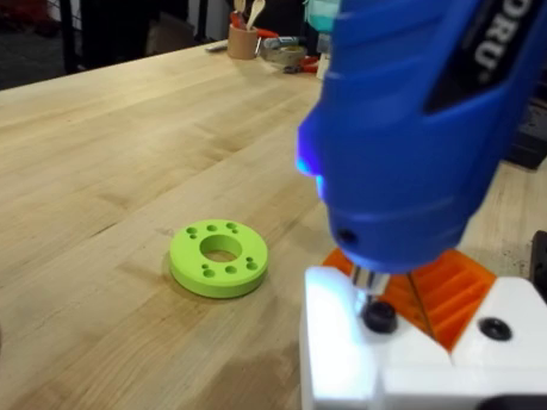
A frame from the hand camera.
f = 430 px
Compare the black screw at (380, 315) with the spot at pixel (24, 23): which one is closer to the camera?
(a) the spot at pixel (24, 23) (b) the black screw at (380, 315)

(b)

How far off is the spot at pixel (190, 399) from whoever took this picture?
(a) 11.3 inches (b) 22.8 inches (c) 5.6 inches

(a)

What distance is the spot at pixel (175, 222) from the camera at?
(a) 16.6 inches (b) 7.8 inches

(a)

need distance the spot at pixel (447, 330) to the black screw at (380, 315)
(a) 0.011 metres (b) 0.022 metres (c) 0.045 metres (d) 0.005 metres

(b)

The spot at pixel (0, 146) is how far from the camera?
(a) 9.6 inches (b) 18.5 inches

(b)

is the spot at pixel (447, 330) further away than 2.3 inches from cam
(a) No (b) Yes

(b)

